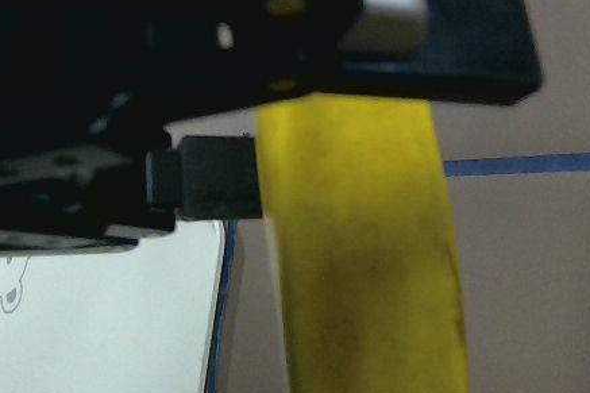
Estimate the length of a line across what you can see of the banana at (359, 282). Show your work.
Physical span: about 3.4 cm
Edges: (280, 293), (458, 269)
Apparent span = sqrt((458 - 280)^2 + (293 - 269)^2) = 180 px
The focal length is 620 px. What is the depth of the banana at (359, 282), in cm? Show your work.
Depth = focal length * physical span / apparent span = 620 * 3.4 / 180 = 11.7 cm
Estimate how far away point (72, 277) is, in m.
0.56
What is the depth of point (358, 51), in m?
0.09
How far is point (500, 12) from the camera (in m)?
0.10
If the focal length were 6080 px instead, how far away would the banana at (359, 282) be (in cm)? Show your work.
Depth = focal length * physical span / apparent span = 6080 * 3.4 / 180 = 114.8 cm
